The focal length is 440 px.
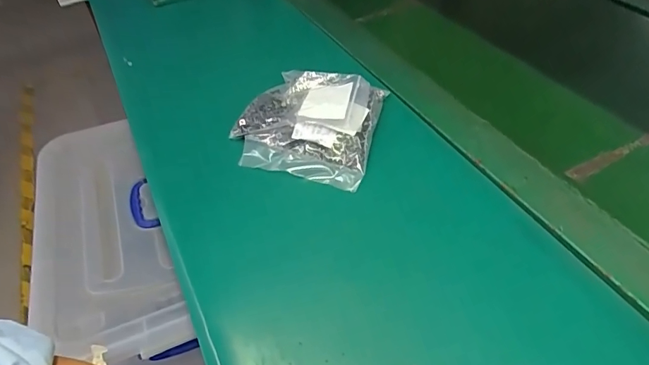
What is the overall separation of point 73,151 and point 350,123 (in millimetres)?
831

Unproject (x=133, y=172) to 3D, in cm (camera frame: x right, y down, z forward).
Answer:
(-42.9, -2.3, 98.2)

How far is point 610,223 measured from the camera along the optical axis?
0.39 m

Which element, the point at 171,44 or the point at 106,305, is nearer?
the point at 106,305

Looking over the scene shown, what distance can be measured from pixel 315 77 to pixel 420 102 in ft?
0.45

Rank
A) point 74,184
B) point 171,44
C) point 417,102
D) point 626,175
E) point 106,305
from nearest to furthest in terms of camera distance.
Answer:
point 626,175 → point 417,102 → point 106,305 → point 171,44 → point 74,184

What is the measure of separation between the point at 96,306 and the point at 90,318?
0.073 ft

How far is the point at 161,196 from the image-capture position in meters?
0.49

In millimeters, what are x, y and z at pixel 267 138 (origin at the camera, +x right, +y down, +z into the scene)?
(-60, -47, 464)

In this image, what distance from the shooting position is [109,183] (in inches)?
38.45

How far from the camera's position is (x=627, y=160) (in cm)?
45.1

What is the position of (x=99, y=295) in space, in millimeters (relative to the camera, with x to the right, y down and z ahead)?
(-393, 198, 763)

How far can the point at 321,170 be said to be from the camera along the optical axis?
17.44 inches

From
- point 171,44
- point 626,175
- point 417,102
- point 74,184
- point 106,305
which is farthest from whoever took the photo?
point 74,184

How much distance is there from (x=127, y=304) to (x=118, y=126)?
497mm

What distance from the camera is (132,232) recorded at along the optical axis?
975 millimetres

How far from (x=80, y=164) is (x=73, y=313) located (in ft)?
1.32

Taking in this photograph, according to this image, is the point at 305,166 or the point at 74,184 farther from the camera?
the point at 74,184

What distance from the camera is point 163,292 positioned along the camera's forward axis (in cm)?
77.6

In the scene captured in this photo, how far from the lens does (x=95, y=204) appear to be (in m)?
1.00

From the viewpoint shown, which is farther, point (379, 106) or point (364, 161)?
point (379, 106)

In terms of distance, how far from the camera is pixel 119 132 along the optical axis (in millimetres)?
1049

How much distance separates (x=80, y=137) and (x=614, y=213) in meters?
1.09
